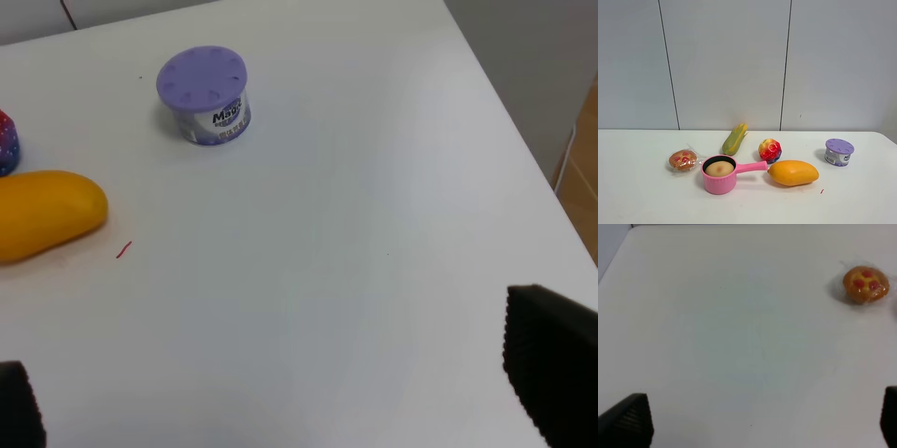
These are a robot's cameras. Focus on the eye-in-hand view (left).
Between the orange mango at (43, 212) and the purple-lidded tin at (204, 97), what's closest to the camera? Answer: the orange mango
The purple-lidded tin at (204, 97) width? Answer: about 8.8 centimeters
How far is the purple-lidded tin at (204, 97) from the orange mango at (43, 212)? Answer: about 18.9 centimeters
